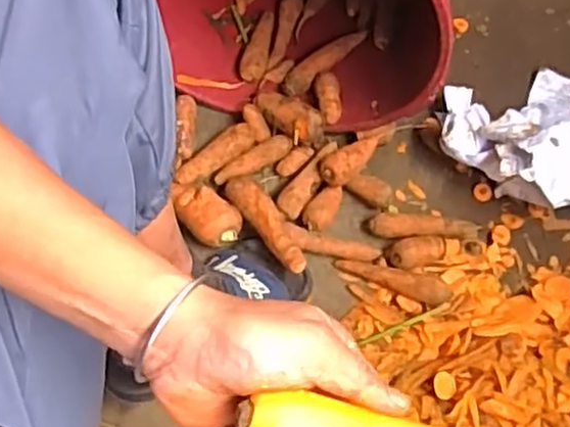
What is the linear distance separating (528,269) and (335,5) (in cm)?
46.0

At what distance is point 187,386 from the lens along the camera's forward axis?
36.5 centimetres

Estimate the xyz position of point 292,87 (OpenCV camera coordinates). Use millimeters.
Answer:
(11, -174, 1009)

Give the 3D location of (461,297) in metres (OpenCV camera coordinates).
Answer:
(0.217, 0.104, 0.896)

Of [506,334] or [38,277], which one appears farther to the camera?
[506,334]

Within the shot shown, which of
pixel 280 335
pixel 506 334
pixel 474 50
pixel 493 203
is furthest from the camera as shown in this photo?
pixel 474 50

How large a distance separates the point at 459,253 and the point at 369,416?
58.7 centimetres

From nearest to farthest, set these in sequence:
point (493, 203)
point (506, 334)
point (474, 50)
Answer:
point (506, 334)
point (493, 203)
point (474, 50)

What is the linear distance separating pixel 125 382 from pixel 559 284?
53.0 centimetres

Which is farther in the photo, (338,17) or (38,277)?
(338,17)

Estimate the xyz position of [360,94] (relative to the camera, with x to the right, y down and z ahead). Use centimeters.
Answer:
(10.2, -16.2, 99.3)

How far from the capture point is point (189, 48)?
1048 mm

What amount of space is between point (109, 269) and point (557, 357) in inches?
24.92

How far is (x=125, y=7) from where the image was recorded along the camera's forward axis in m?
0.496

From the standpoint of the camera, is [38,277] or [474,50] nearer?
[38,277]

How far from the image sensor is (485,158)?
3.036 feet

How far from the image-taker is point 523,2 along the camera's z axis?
1.119 m

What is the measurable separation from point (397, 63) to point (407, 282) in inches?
11.92

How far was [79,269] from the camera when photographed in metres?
0.367

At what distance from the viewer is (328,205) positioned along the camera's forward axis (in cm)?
91.9

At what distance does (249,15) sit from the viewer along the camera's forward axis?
1.072 m

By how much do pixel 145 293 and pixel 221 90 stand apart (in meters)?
0.688

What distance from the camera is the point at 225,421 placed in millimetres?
383
